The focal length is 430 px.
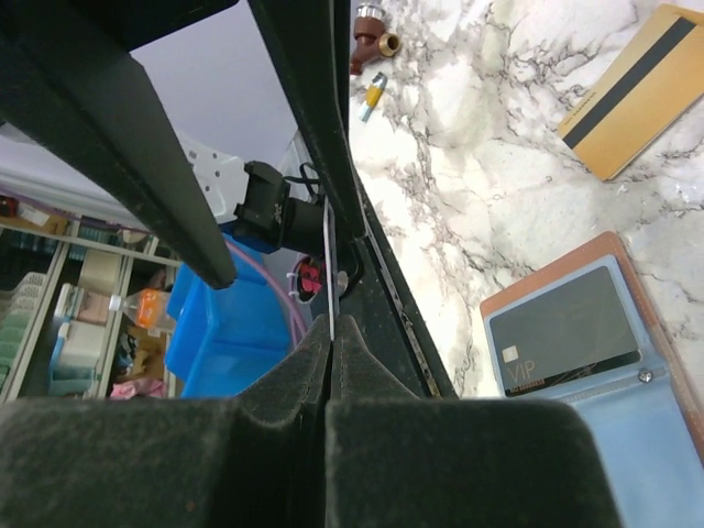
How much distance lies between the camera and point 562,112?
29.5 centimetres

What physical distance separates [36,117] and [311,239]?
1.379 feet

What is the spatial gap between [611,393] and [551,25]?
0.871 ft

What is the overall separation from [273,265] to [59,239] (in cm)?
213.4

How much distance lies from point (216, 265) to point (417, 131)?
36.7 cm

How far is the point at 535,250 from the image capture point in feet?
0.952

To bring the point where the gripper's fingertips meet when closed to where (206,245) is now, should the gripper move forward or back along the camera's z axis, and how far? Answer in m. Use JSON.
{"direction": "back", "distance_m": 0.032}

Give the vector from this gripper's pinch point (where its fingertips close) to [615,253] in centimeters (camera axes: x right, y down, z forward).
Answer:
(15.1, -2.7, 8.8)

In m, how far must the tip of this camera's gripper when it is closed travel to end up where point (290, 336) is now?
0.451

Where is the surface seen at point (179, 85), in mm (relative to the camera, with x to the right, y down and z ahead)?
(-271, -280, 662)

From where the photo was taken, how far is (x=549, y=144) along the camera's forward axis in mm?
299

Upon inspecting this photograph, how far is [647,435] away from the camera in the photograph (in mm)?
200

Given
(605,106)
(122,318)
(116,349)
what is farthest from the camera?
(122,318)

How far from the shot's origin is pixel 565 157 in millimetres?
285

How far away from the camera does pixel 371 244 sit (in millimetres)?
481

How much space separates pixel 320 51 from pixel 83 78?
50 millimetres

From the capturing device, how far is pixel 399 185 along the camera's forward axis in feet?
1.473

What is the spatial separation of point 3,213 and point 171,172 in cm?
269.5

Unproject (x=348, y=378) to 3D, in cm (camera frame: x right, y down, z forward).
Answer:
(-0.1, 2.3, 8.8)

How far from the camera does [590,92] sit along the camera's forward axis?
27.8 cm

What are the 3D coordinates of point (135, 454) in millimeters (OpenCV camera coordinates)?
(-16, 14, 31)

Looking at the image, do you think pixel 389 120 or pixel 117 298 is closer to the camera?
pixel 389 120

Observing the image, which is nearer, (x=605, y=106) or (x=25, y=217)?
(x=605, y=106)

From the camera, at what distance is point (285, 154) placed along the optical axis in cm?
78.3

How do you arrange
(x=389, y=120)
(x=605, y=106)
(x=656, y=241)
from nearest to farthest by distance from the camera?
(x=656, y=241) < (x=605, y=106) < (x=389, y=120)

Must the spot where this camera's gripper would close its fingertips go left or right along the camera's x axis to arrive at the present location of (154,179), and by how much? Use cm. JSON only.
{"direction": "left", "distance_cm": 4.2}

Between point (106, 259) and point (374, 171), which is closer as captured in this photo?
point (374, 171)
